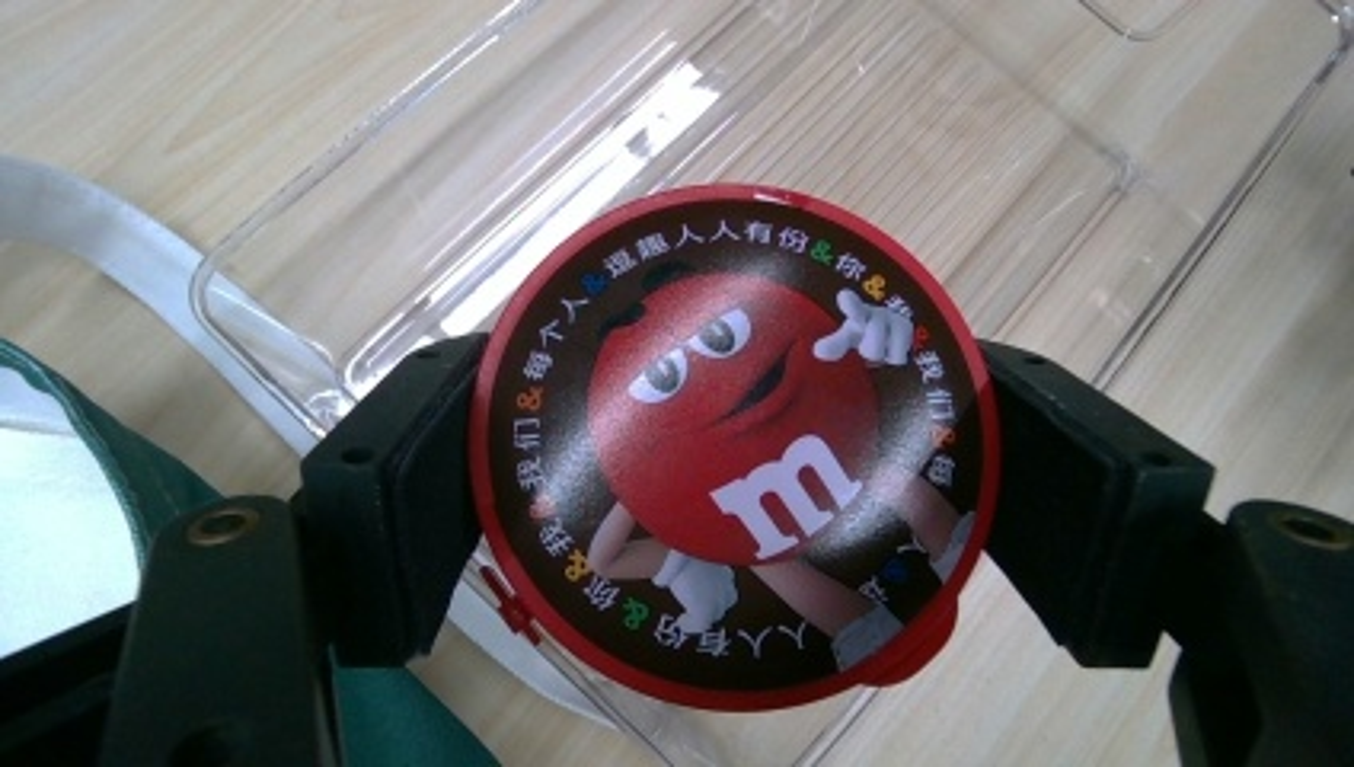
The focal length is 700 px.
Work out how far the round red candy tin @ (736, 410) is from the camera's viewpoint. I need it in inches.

approximately 3.3 inches

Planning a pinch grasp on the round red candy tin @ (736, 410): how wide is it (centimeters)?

approximately 6.3 centimeters

